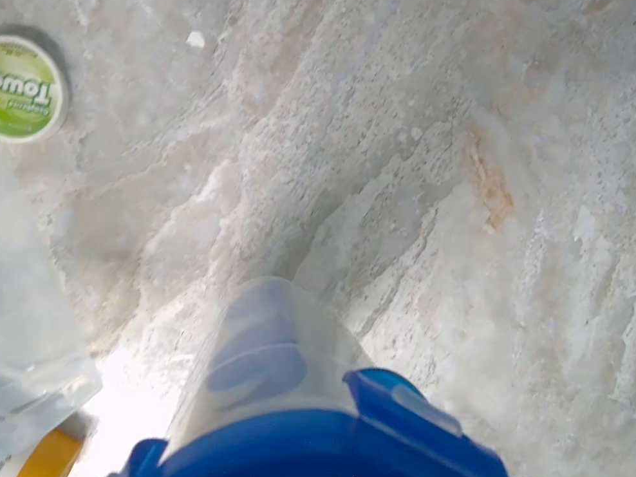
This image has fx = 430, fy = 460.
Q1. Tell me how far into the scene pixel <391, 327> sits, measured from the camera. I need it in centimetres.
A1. 25.8

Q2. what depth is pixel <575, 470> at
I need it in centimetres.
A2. 28.9

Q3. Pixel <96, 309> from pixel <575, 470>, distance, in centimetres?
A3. 31.7

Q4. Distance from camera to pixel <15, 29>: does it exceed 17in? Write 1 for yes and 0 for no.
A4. 0

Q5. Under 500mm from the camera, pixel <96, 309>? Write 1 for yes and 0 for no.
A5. 1

